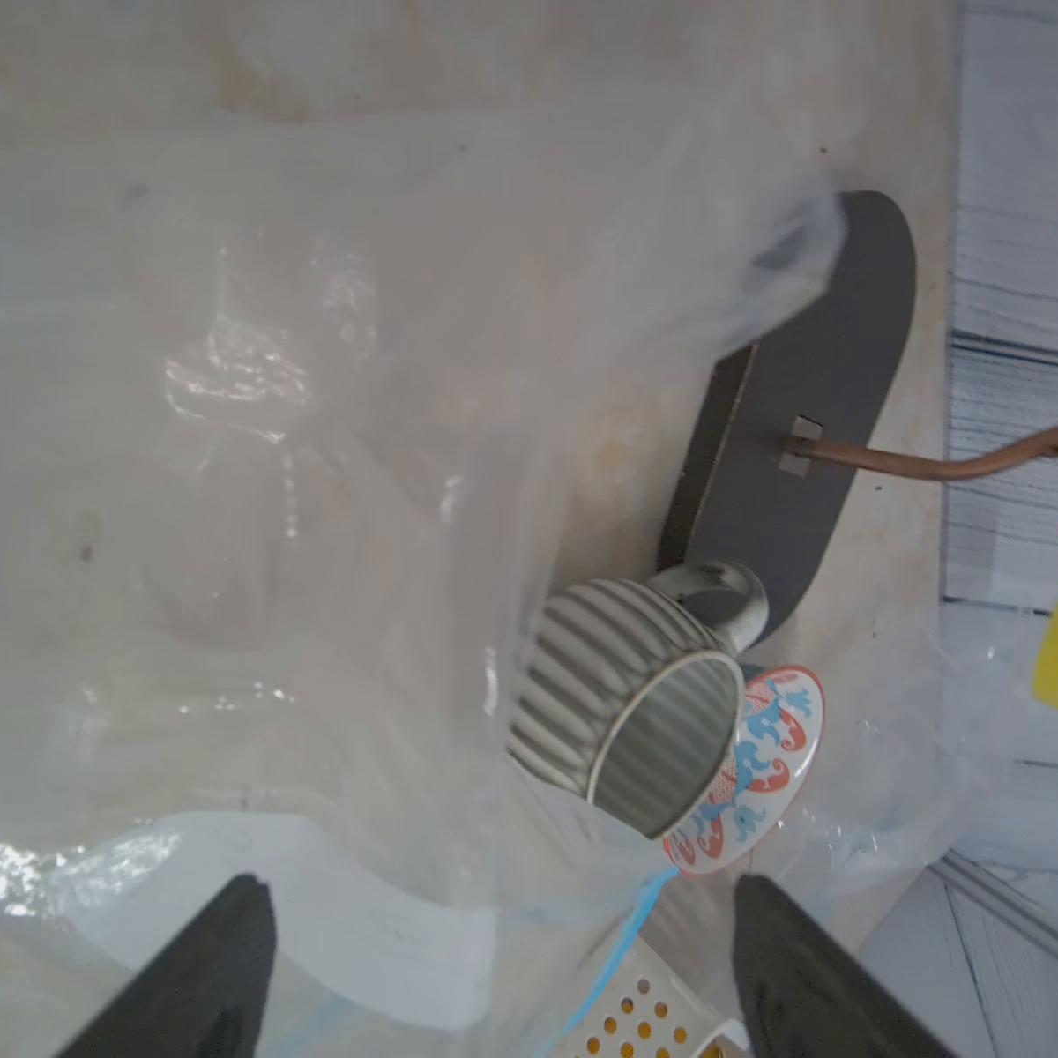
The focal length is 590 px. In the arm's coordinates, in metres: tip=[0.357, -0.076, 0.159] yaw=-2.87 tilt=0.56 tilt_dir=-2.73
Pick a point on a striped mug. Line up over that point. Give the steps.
Striped mug: pixel (625, 703)
Going straight down, the gripper lands at: (271, 576)
Error right in the image ≈ 0.098 m
Error up in the image ≈ -0.040 m
Image right, in the arm's axes = (cos(yaw), sin(yaw)) = (cos(-2.87), sin(-2.87)) = (-0.963, -0.268)
Image up, in the arm's axes = (-sin(yaw), cos(yaw)) = (0.268, -0.963)
Move = error right × image right + error up × image up = 0.098 × (-0.963, -0.268) + (-0.040) × (0.268, -0.963) = (-0.105, 0.012) m
Goal = tip + move = (0.357, -0.076) + (-0.105, 0.012) = (0.252, -0.064) m
Length of the move = √((-0.105)² + 0.012²) = 0.106 m
Already lined up (within 0.02 m)? 0.106 ≥ 0.02, so no
